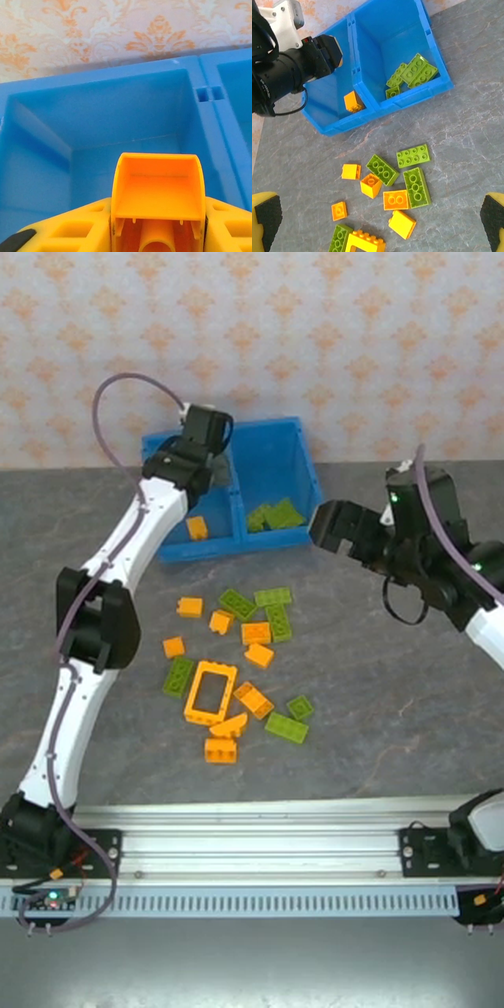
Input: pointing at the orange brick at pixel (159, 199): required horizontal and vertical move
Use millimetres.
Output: 1 millimetre to the right; 15 millimetres up
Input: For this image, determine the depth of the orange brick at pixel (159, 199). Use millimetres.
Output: 78 millimetres
